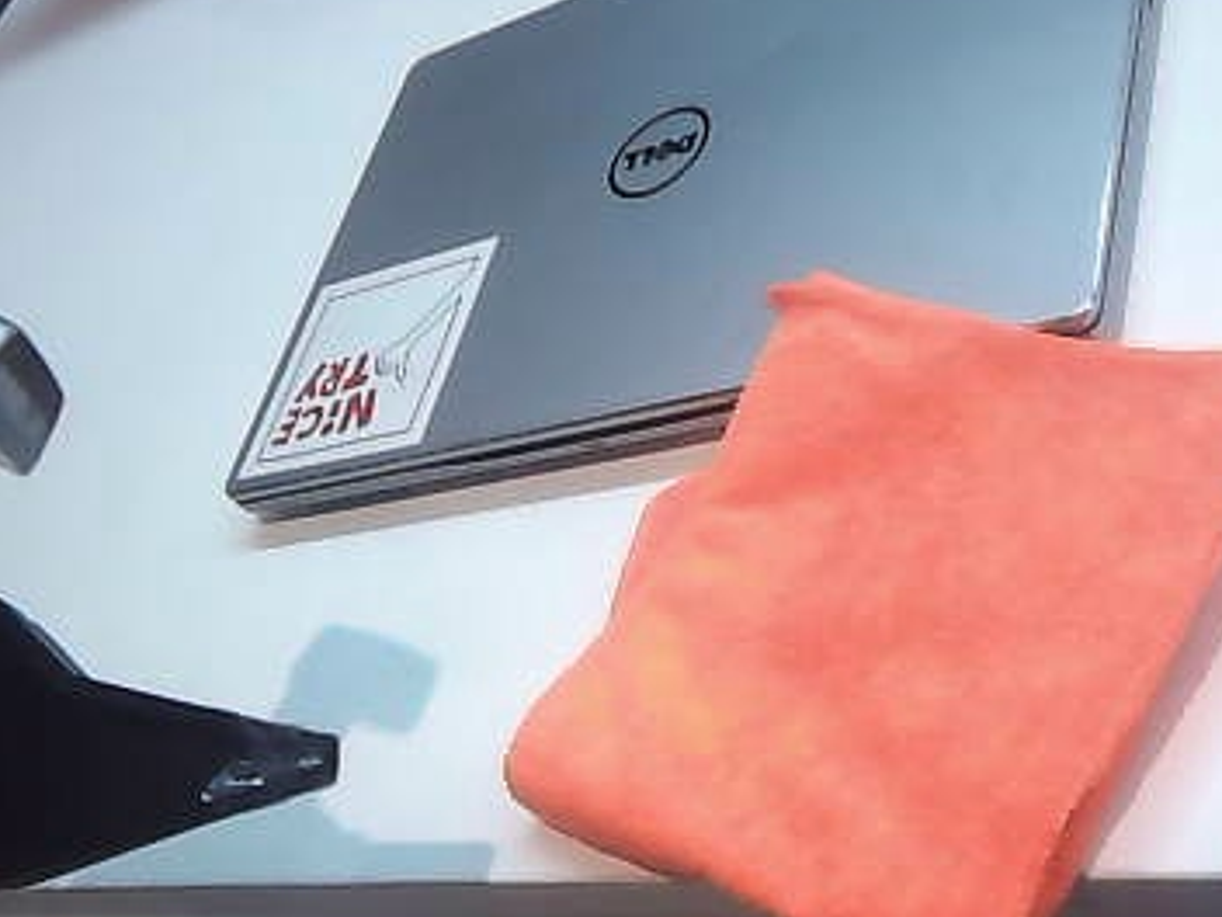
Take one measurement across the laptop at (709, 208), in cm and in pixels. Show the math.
Actual size: about 32.8 cm
Opposite edges: (273, 380), (1155, 33)
Apparent size = sqrt((1155 - 273)^2 + (380 - 33)^2) = 948 px
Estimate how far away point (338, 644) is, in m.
0.508
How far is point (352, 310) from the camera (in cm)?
58.7
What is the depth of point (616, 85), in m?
0.572
